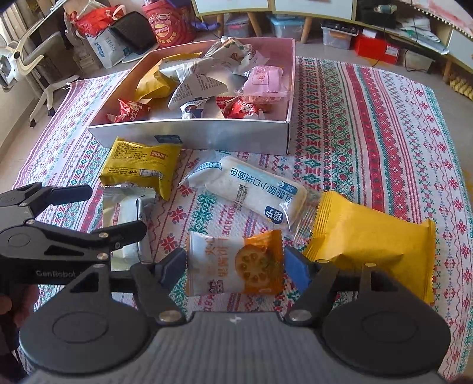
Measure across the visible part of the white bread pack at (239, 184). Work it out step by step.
Physical span ≈ 9.6 cm
Endpoints: (200, 165), (302, 214)
Span in the image = √((302 − 200)² + (214 − 165)²) = 113 px
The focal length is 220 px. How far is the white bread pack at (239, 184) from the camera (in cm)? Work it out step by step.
Depth = focal length × physical span / span in the image = 220 × 9.6 / 113 = 18.7 cm
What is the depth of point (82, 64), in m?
1.198
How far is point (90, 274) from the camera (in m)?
0.072
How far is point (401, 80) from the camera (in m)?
0.243
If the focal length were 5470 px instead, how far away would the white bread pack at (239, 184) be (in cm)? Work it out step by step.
Depth = focal length × physical span / span in the image = 5470 × 9.6 / 113 = 464.7 cm
